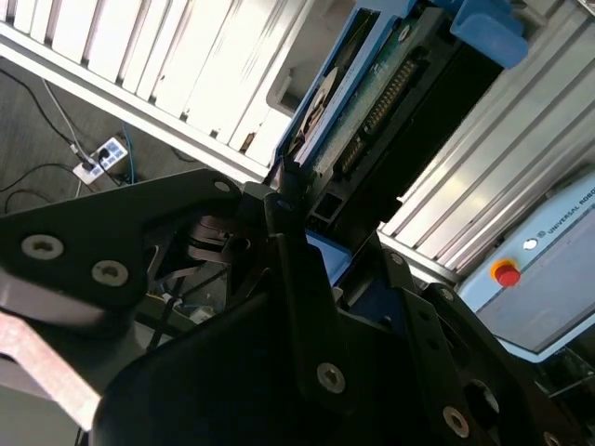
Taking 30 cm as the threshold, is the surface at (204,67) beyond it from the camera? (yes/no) yes
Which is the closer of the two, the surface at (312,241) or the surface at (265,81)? surface at (312,241)
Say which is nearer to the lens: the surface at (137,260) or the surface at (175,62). surface at (137,260)
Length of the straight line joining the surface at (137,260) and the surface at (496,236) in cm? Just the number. 54.9
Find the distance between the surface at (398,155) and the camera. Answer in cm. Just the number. 11.4
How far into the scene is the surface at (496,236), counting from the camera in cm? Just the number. 52.1
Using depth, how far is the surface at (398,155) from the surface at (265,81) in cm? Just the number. 34.1
